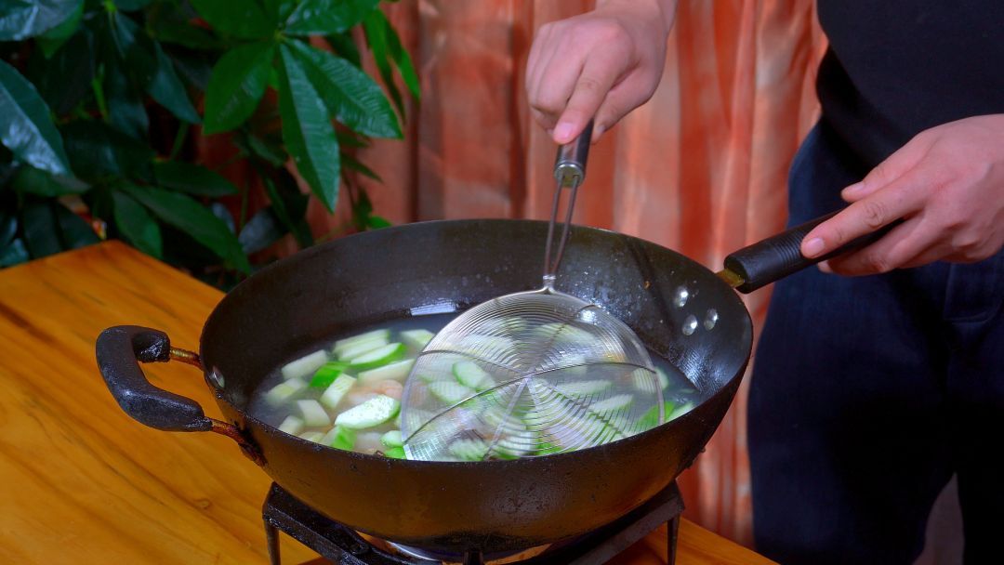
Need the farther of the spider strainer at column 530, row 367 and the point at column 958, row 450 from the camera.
The point at column 958, row 450 is the more distant one.
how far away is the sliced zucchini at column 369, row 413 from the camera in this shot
I'd say 0.917 metres.
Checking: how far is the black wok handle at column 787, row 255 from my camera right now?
I'd estimate 0.892 metres.
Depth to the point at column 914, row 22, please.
1.042 metres or so.
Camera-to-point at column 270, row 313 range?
The depth is 0.965 metres.
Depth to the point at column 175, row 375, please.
About 1.104 metres.
